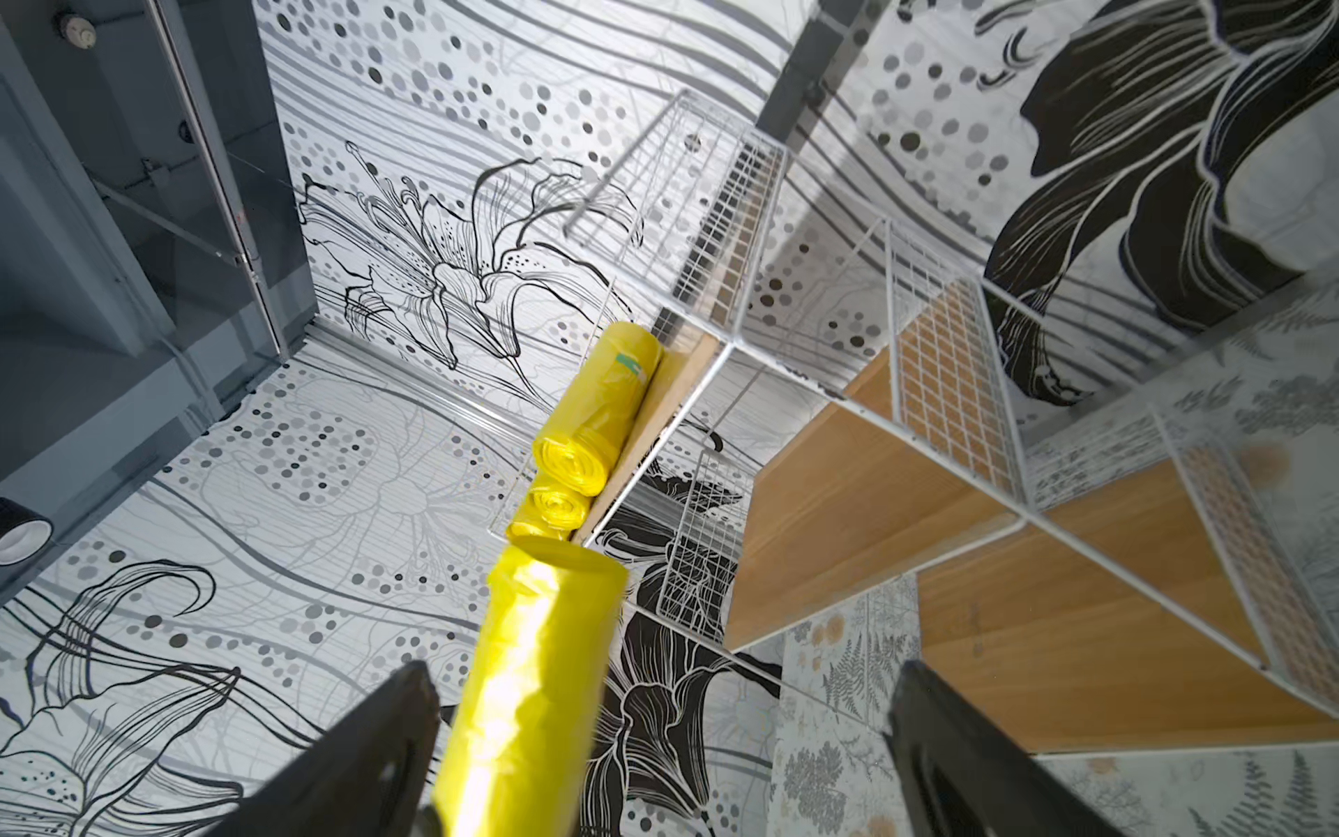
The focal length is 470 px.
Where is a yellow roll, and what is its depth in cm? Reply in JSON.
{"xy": [523, 730], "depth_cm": 14.1}
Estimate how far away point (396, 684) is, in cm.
8.4
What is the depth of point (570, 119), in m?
0.464
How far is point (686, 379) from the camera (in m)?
0.214
